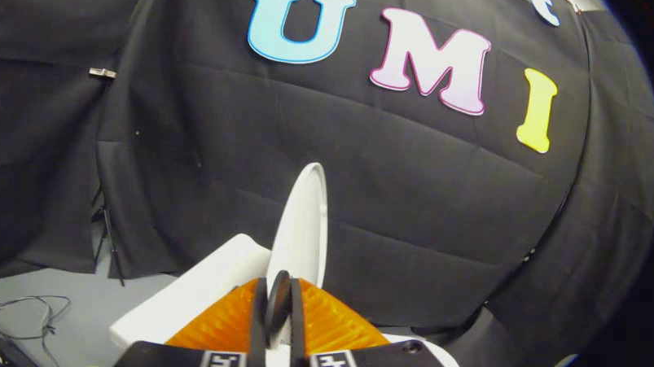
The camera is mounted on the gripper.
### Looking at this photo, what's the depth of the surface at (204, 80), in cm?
Somewhere near 71.8 cm.

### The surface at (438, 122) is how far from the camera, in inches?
Roughly 27.1 in.

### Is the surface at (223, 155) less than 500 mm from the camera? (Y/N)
N

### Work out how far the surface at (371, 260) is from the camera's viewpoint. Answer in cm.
About 77.6 cm.

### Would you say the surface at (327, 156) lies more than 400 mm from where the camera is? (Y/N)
Y

